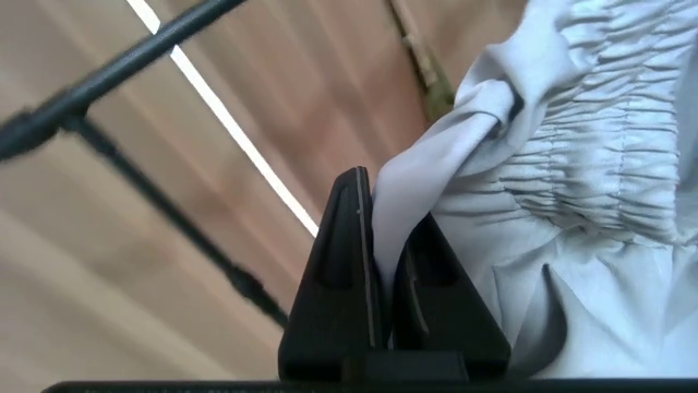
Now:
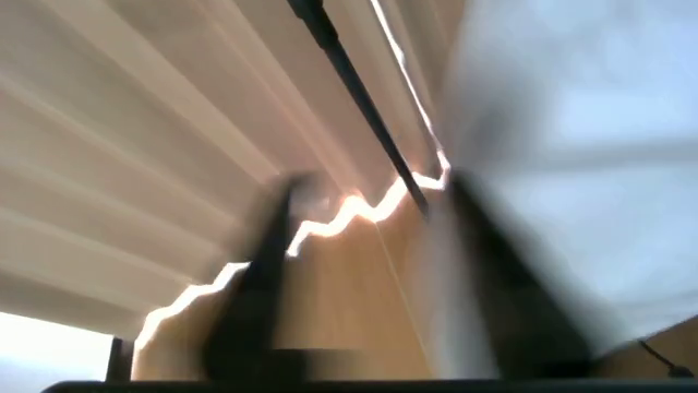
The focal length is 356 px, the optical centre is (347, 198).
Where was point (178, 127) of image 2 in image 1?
[140, 360]
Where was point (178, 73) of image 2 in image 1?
[145, 315]
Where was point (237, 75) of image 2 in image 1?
[199, 309]
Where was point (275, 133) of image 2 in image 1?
[235, 351]
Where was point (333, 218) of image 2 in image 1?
out of view
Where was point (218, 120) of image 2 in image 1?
[180, 348]
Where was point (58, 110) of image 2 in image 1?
[21, 365]
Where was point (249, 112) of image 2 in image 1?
[209, 337]
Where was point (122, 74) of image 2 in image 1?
[93, 324]
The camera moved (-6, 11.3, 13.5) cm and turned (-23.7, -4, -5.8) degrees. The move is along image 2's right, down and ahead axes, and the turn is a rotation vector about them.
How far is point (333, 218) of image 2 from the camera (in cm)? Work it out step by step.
In image 1: out of view, so can't triangulate
Estimated depth ≈ 109.0 cm
